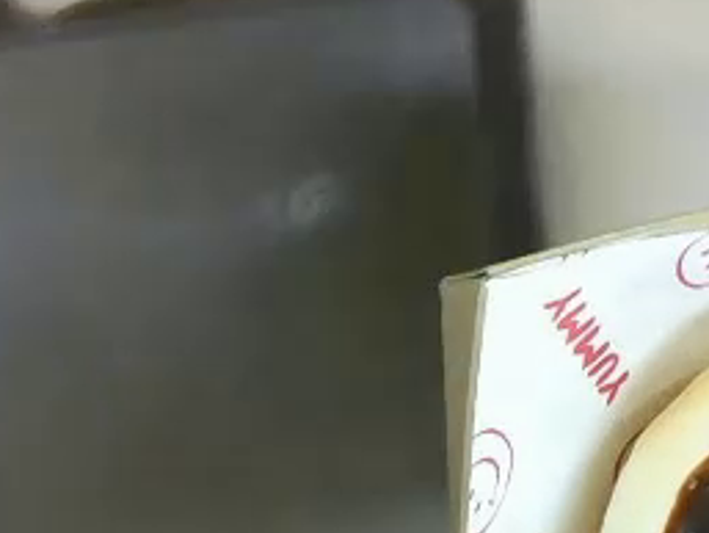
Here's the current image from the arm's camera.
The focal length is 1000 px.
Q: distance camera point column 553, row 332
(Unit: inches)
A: Close to 6 in.
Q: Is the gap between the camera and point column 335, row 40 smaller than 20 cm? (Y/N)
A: N
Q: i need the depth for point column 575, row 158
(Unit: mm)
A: About 367 mm from the camera.
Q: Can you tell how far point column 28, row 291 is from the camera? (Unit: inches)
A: 15 in.
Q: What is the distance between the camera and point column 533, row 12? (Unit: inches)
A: About 14 in from the camera.
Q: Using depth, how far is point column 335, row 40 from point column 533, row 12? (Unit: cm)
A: Roughly 7 cm.
